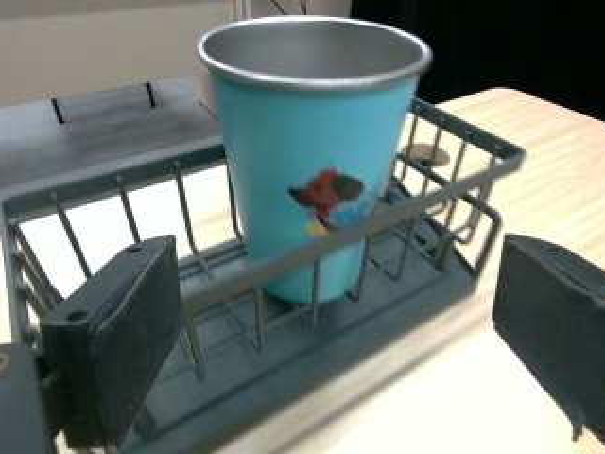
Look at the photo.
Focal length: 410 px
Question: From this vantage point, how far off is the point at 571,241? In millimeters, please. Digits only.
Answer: 320

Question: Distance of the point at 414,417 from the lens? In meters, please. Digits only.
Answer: 0.208

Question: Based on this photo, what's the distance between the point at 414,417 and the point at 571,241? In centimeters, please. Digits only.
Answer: 21.0

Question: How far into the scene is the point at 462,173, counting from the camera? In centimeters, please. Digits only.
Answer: 39.2

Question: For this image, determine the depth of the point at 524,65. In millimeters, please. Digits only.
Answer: 1071

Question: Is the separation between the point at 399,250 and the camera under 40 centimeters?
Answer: yes

